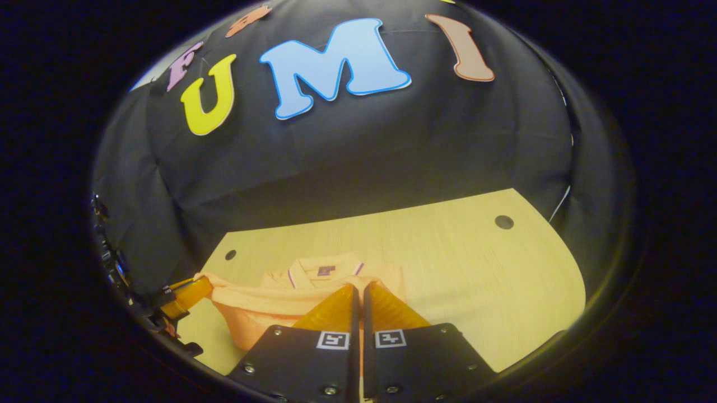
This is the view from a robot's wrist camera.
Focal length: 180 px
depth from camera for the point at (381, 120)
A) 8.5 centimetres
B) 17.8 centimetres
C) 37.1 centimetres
C
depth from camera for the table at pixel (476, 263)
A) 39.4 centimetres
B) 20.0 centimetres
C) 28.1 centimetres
C
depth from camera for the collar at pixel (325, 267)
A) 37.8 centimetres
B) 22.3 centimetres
A
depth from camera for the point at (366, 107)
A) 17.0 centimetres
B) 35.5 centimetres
B
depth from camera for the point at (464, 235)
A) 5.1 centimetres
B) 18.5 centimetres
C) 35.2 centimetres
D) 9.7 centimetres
C
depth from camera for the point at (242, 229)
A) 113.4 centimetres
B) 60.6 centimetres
B
